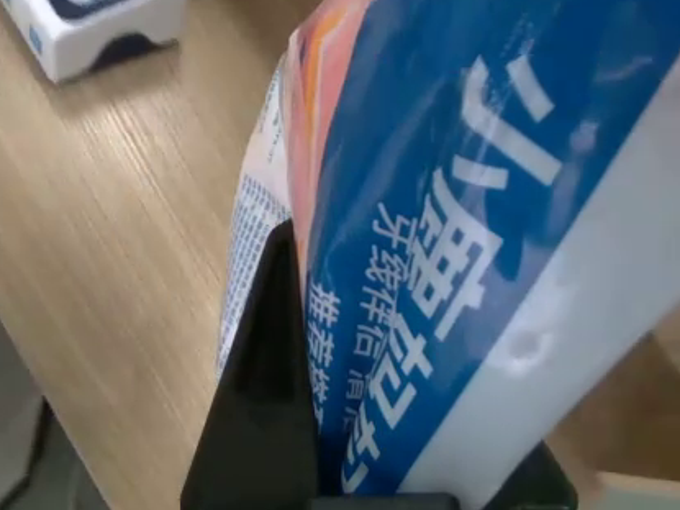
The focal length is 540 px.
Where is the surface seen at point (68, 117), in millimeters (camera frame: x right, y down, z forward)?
(-163, -83, 308)

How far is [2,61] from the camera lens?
0.992ft

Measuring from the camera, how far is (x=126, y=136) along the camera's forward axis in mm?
319

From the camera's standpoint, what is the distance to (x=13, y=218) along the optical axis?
27.9cm

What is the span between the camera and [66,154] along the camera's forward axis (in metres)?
0.301

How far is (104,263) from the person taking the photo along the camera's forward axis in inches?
11.51

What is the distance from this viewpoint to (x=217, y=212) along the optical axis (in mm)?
328

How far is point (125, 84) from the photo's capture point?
32.9cm

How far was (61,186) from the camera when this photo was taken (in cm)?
29.5

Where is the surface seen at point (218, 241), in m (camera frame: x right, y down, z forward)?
(-0.074, -0.008, 0.323)

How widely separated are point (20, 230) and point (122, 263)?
5.7 cm
